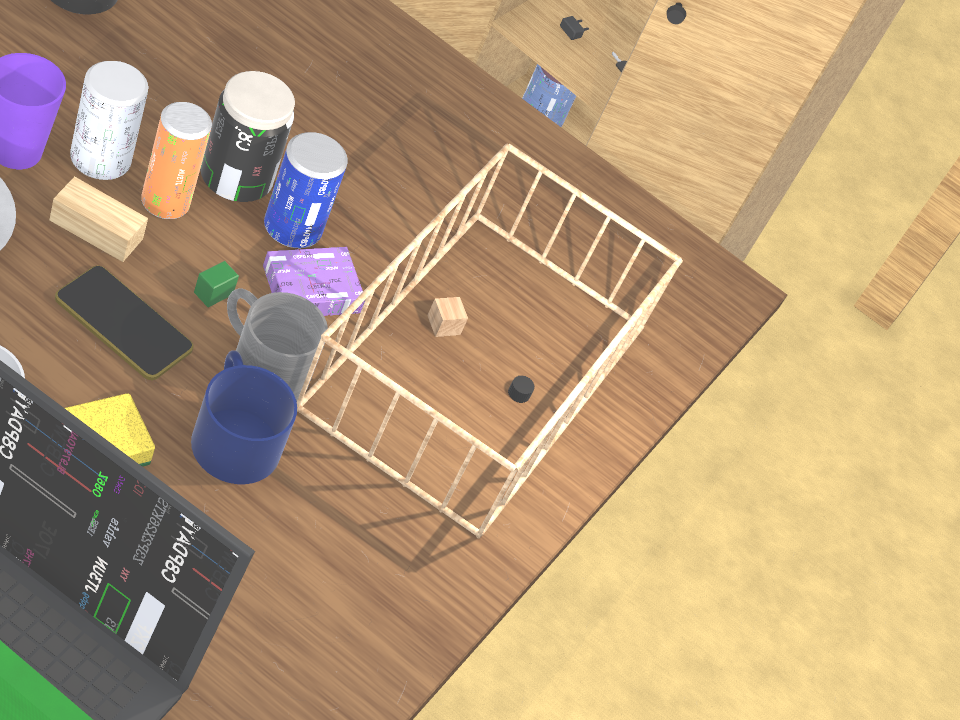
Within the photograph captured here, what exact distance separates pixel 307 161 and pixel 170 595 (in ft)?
1.79

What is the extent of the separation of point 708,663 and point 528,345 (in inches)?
31.55

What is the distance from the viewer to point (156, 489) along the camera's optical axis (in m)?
1.63

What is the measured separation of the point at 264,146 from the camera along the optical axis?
2056 mm

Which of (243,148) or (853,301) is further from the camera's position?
(853,301)

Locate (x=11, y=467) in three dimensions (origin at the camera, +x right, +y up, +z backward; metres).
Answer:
(-0.413, -0.095, -1.702)

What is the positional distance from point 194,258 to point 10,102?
25.0 centimetres

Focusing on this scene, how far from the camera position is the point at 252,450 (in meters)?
1.86

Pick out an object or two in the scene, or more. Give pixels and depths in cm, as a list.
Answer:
- block (98, 219): 200.8 cm
- mug (280, 332): 199.9 cm

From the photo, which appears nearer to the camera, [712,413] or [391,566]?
[391,566]

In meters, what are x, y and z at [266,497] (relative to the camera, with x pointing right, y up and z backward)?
(-0.210, -0.135, -1.902)

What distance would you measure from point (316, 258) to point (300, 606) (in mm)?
419

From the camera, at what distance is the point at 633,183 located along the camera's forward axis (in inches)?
91.93

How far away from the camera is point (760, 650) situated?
9.104 ft

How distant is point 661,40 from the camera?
2.72 metres

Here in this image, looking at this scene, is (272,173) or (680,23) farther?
(680,23)

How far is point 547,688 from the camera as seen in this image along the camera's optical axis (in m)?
2.63

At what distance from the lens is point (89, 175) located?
2079 millimetres
